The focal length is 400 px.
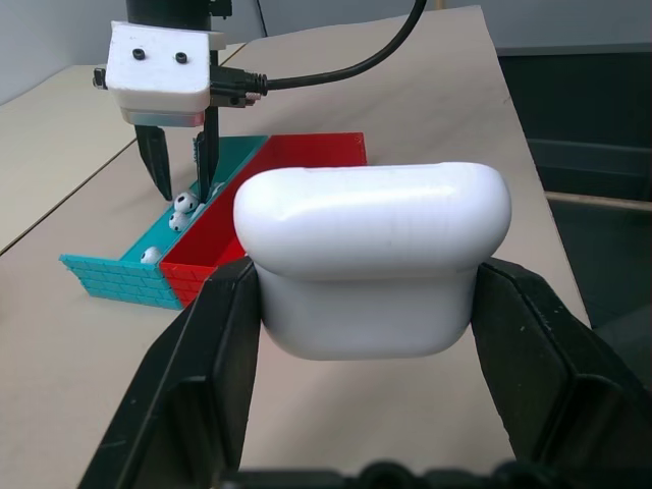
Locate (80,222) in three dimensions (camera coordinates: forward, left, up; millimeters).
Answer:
(316, 192, 19)

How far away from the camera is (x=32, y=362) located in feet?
0.68

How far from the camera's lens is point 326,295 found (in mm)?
85

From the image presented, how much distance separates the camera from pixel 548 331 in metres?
0.07

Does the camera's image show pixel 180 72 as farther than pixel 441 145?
No

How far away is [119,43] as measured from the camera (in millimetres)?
188

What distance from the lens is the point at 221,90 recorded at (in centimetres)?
21.3

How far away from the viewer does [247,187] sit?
7.7 cm

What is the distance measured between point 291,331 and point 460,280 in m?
0.04

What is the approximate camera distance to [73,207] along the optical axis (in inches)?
13.33

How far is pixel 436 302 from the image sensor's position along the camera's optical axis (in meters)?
0.09

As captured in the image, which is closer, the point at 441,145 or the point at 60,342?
the point at 60,342

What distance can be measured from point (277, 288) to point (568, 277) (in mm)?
160

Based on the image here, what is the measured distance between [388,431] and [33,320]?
21.6 centimetres

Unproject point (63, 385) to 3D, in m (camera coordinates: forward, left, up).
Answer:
(0.192, 0.126, -0.067)

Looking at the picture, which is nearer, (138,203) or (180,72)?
(180,72)

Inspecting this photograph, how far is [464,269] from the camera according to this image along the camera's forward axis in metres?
0.08

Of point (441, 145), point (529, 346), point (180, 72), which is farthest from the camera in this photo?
point (441, 145)

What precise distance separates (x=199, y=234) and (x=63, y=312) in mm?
93

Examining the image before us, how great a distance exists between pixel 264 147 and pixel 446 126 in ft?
0.50

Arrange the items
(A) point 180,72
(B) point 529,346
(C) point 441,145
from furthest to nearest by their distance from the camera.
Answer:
1. (C) point 441,145
2. (A) point 180,72
3. (B) point 529,346

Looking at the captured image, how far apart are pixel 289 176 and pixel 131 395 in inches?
1.78

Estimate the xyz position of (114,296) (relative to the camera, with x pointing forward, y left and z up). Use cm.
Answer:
(23.1, 12.1, -2.9)
